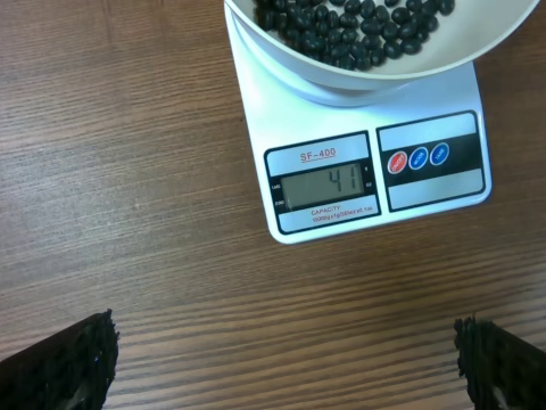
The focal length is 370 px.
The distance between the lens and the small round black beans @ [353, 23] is 8 in.
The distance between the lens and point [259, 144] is 9 in.
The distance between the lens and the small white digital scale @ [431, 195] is 9 in.
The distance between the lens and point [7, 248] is 10 in.
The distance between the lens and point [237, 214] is 10 in.
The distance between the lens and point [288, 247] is 10 in.
